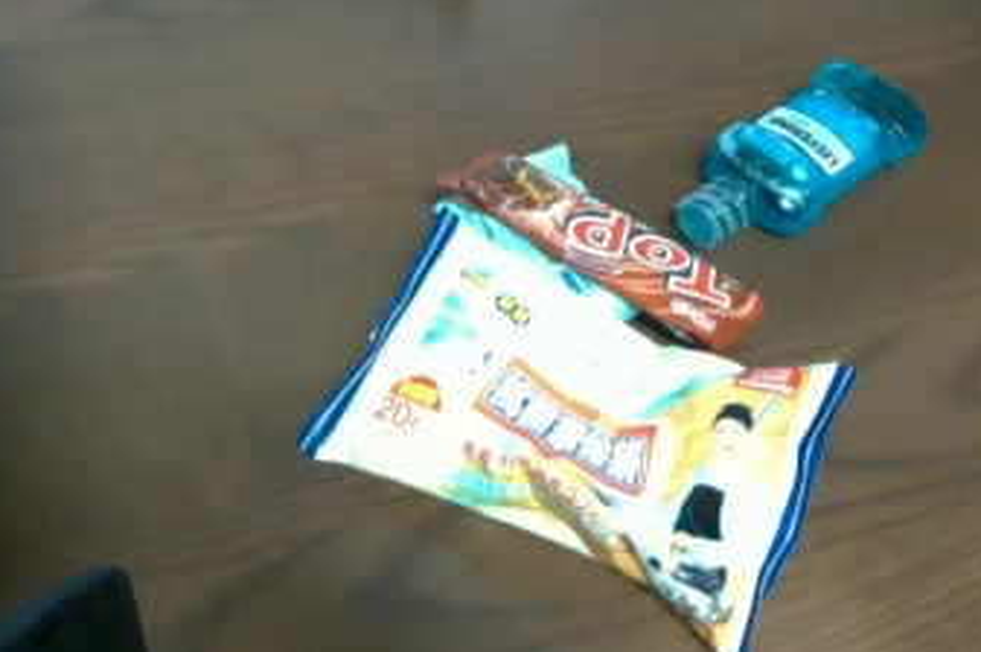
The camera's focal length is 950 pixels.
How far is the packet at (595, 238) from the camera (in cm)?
49.7
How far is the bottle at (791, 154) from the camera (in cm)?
54.8
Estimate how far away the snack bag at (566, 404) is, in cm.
42.3
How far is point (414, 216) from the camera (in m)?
0.54
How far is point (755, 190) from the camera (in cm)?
53.0
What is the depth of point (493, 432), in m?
0.41
